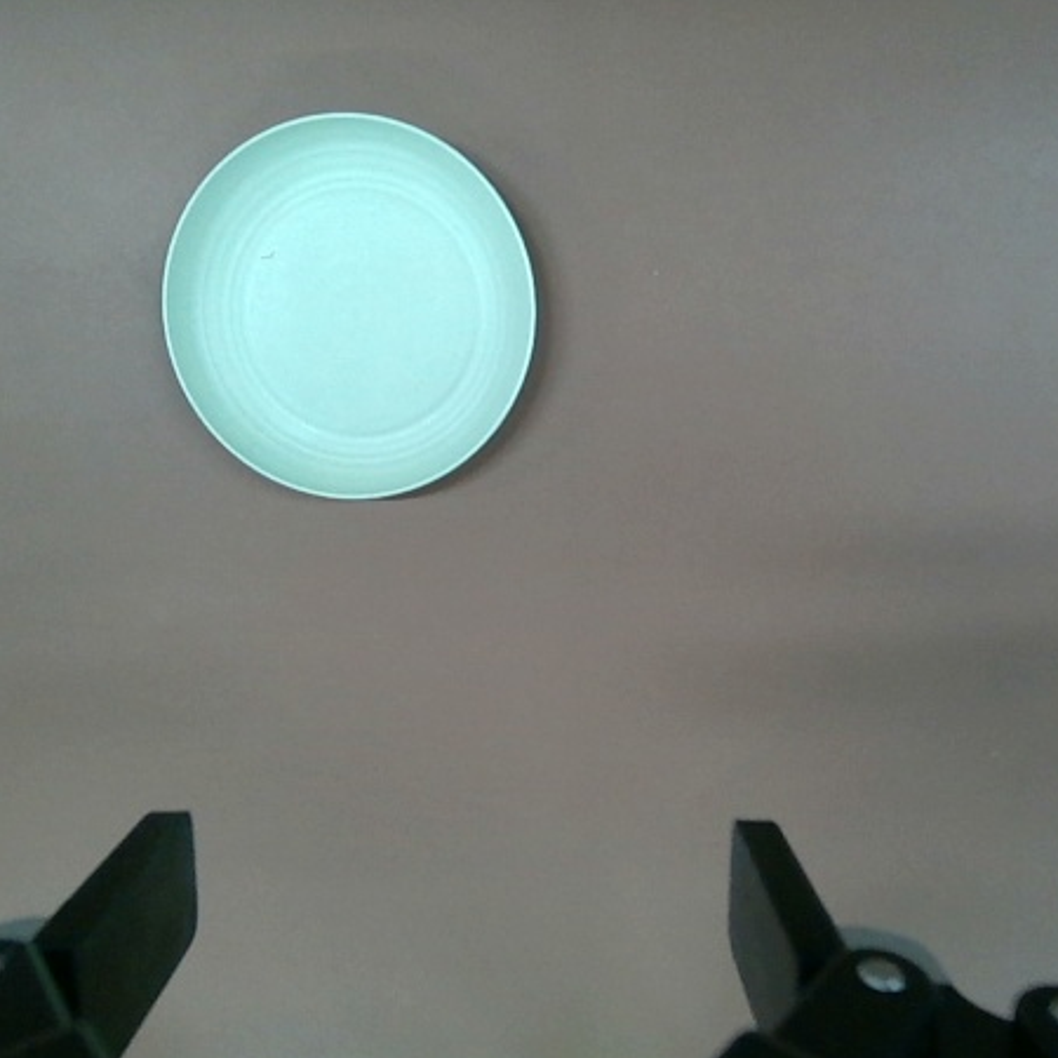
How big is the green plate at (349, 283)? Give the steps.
True span ~ 23.0 cm
Edge pixels: (349, 114), (349, 497)
Span in pixels = 497 - 114 = 383 px
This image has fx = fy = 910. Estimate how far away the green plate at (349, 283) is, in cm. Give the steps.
Distance = focal length * true span / span in pixels = 910 * 23.0 / 383 = 54.6 cm
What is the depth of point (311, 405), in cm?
57.8
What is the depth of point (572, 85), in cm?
53.9
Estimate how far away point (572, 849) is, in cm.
62.0
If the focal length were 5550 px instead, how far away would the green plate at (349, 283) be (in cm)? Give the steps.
Distance = focal length * true span / span in pixels = 5550 * 23.0 / 383 = 333.3 cm
